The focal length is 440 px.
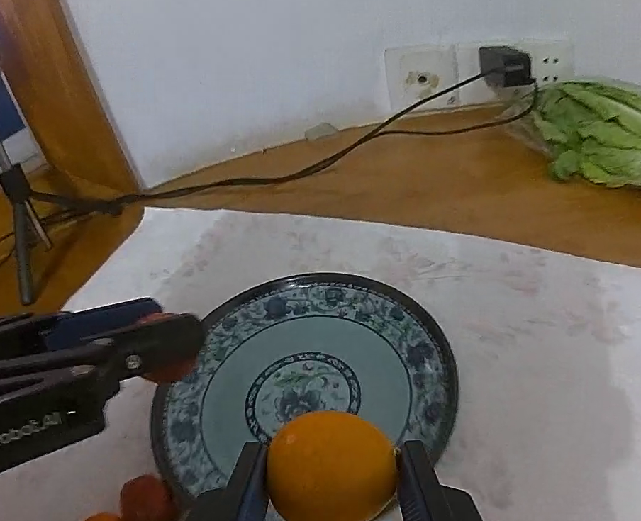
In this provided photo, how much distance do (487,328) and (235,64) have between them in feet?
1.315

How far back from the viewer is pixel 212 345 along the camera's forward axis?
0.907 ft

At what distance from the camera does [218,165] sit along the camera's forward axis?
53.5cm

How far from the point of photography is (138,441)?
240 millimetres

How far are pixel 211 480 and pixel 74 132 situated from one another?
44.5 centimetres

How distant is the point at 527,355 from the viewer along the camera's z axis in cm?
23.3

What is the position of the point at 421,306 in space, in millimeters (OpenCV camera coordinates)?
(60, 26, 253)

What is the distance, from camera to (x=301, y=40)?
465 mm

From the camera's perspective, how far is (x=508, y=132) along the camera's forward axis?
46.0 centimetres

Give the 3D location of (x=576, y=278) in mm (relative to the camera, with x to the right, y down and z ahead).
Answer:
(177, 6, 269)

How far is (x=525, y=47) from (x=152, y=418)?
578mm

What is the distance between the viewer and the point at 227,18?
0.434 m

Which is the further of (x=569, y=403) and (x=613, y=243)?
(x=613, y=243)

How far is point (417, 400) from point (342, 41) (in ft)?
1.377

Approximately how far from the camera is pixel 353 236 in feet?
1.156

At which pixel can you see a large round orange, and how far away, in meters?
(332, 473), 0.093 meters

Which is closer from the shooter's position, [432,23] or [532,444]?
[532,444]

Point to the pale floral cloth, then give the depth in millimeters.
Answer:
(620,405), 192 millimeters

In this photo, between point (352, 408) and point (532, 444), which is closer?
point (532, 444)
